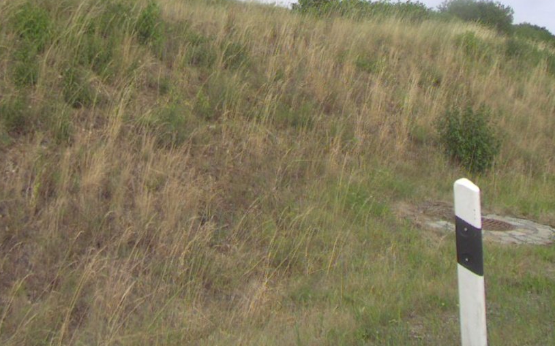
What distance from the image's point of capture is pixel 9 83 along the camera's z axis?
6.98 metres

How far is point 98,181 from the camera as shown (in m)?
6.62

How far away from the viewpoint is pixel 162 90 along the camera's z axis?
895 centimetres

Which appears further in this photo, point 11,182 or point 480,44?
point 480,44

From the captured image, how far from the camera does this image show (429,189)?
9978mm

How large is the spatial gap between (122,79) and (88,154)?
5.86ft

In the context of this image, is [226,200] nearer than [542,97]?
Yes

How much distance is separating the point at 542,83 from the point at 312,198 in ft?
61.1

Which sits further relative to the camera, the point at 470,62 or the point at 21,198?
the point at 470,62

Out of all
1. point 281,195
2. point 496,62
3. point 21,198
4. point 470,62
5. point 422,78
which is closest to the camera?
point 21,198

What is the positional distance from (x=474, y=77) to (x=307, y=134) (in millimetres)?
8247

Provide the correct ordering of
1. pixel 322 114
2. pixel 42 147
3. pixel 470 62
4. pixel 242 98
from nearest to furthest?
pixel 42 147 < pixel 242 98 < pixel 322 114 < pixel 470 62

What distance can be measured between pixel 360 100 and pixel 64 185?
736cm

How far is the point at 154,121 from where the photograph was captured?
7.93 meters

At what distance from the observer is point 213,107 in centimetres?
907

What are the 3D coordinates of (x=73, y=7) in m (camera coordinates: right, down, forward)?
(-2.88, -2.24, 9.16)

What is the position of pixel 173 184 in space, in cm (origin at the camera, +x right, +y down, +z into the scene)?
(-112, 12, 723)

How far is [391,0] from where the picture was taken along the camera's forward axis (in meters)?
43.5

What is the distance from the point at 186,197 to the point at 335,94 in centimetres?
499

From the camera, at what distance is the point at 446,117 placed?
12527 mm

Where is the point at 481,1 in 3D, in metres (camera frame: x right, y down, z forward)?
(20.84, -17.18, 71.61)

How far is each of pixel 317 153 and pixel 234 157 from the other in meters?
1.32

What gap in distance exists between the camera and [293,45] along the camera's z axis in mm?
13029
